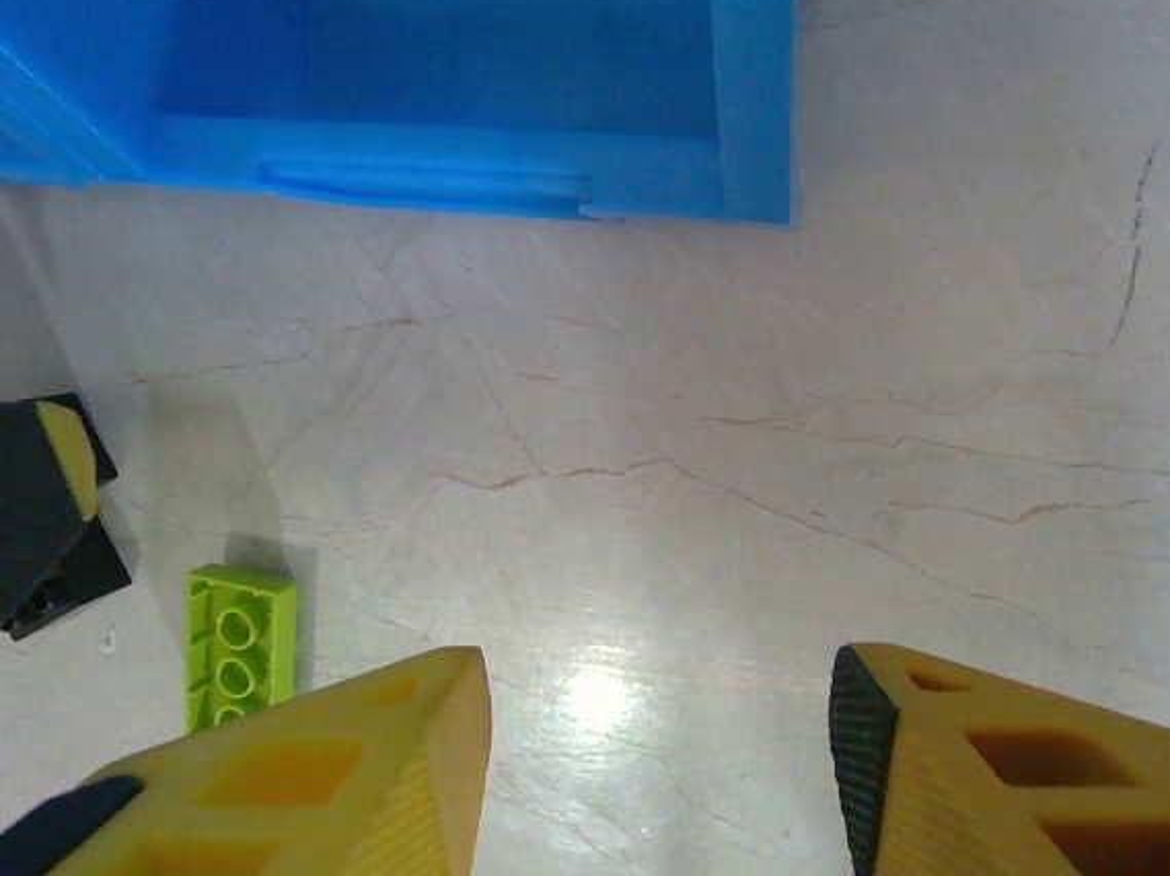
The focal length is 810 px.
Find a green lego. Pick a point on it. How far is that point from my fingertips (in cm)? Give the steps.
Where the fingertips would meet: at (661, 689), depth ≈ 9.3 cm
Green lego: at (243, 648), depth ≈ 24.3 cm
Ahead = object depth − fingertip depth = 24.3 − 9.3 = 15.0 cm
Right of the fingertips ≈ -12.4 cm
Down from the fingertips ≈ 4.5 cm
Total distance = √(ahead² + right² + down²) = √(15.0² + (-12.4)² + 4.5²) = 20.0 cm
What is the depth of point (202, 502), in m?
0.254
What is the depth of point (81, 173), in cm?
18.2
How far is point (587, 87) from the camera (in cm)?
20.7
